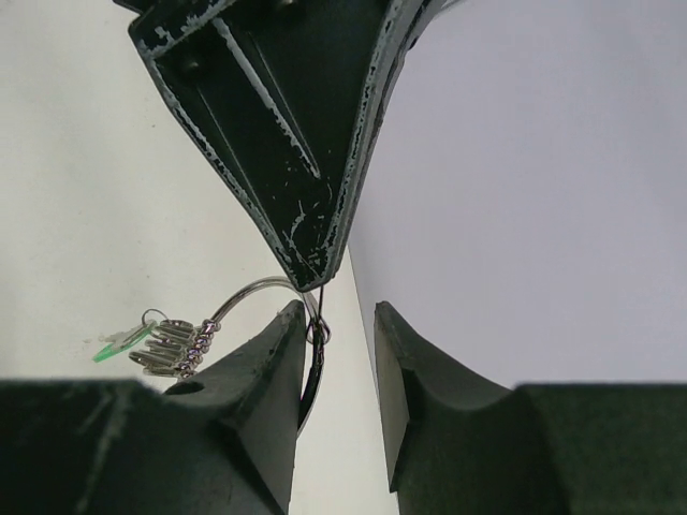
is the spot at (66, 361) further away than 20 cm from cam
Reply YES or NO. YES.
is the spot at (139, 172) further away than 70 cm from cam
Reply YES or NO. NO.
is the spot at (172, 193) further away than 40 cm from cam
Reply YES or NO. YES.
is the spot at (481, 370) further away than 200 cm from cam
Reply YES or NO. NO.
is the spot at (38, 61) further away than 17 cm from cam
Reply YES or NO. YES.
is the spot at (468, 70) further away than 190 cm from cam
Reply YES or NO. NO.
